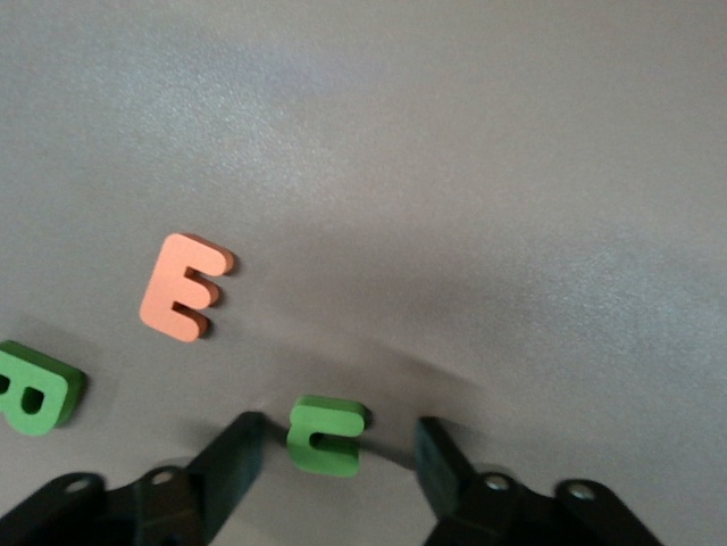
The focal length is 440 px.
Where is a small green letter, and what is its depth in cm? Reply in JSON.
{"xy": [316, 415], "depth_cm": 14.3}
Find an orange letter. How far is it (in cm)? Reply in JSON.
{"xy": [175, 289], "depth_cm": 13.8}
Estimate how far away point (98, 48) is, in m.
0.14
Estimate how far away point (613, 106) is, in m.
0.13
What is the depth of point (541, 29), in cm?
13.0
